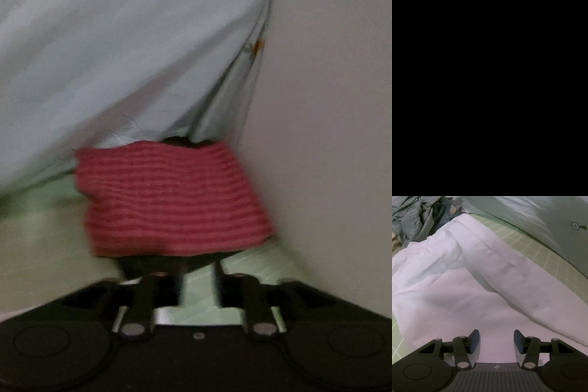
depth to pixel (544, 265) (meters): 0.28
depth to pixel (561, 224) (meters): 0.26
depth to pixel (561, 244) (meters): 0.31
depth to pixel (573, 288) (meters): 0.26
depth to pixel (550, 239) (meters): 0.32
